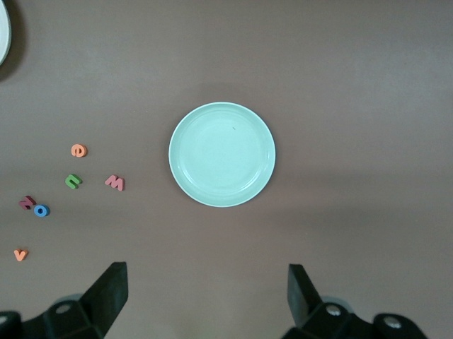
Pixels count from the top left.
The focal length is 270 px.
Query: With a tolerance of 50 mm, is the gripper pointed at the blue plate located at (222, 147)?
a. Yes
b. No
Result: b
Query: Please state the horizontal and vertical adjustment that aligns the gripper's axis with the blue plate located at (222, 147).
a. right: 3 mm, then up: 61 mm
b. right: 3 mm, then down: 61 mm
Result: a
